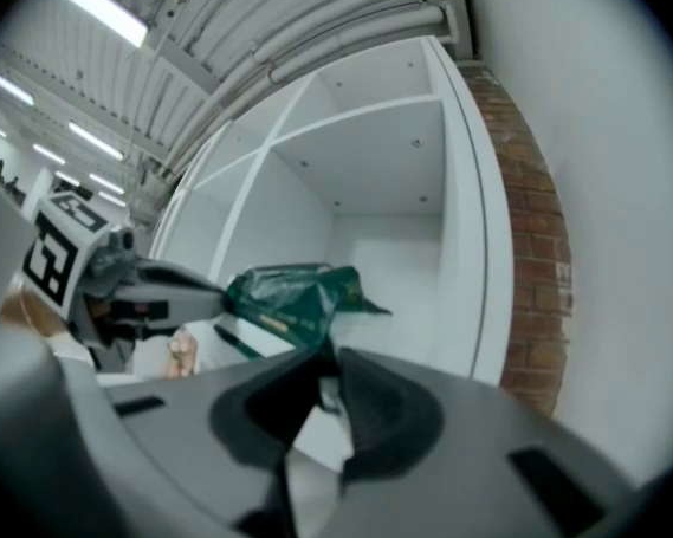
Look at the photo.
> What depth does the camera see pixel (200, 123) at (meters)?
1.09
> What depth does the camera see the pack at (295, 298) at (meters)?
0.13
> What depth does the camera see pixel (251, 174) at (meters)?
0.25
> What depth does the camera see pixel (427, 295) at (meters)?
0.31
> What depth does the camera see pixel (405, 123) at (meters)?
0.17
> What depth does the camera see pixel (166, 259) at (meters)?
0.41
